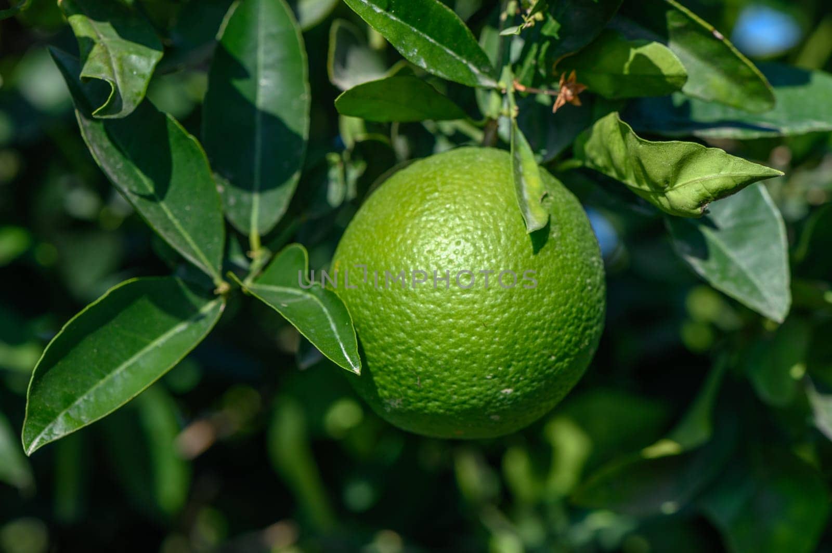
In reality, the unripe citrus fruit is 7.2 centimetres wide.
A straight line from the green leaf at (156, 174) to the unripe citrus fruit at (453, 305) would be 9.4 centimetres long.
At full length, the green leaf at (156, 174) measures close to 7.9 centimetres.
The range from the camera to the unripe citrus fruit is 27.7 centimetres.
